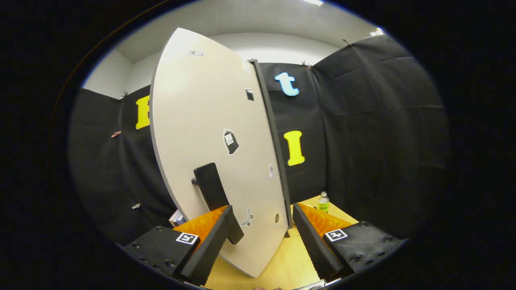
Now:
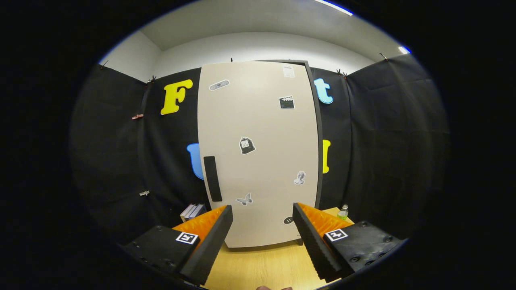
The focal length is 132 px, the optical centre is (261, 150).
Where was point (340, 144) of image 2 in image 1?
[312, 133]
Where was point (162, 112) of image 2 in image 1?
[137, 127]
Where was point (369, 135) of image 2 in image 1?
[341, 121]
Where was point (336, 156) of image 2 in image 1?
[310, 145]
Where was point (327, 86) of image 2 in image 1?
[292, 79]
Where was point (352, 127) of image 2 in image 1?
[322, 115]
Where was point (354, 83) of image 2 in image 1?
[320, 73]
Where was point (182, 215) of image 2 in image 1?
[170, 220]
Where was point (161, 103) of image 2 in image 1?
[135, 118]
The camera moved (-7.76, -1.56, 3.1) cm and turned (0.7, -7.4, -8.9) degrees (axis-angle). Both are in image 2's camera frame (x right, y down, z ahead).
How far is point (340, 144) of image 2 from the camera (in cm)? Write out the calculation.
Same point in image 1: (312, 133)
Lens distortion: too large to triangulate
Depth ≈ 96.6 cm
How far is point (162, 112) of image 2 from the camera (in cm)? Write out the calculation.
Same point in image 1: (137, 127)
Lens distortion: too large to triangulate
Depth ≈ 79.3 cm
